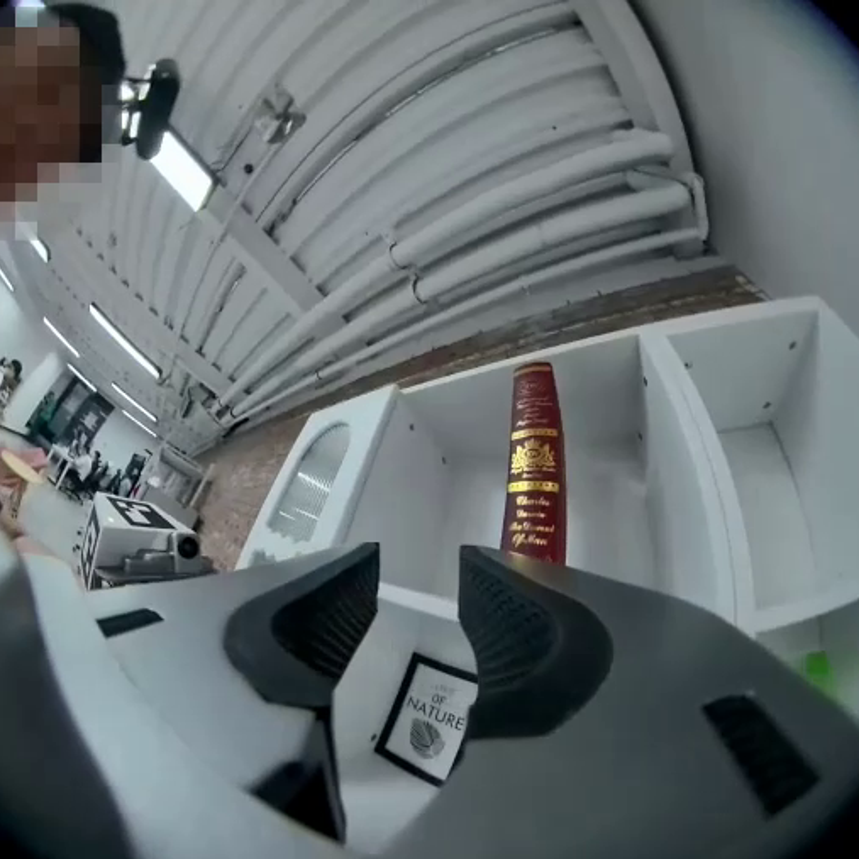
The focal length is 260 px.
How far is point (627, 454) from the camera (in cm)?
38.9
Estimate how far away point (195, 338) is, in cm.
209.7
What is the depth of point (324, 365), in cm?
144.9
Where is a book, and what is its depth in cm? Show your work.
Position in the image: (534, 458)
Opposite edges: (508, 459), (564, 463)
Span in pixels = sqrt((564 - 508)^2 + (463 - 459)^2) = 56 px
Actual span: about 5.4 cm
Depth = focal length * actual span / span in pixels = 260 * 5.4 / 56 = 25.1 cm
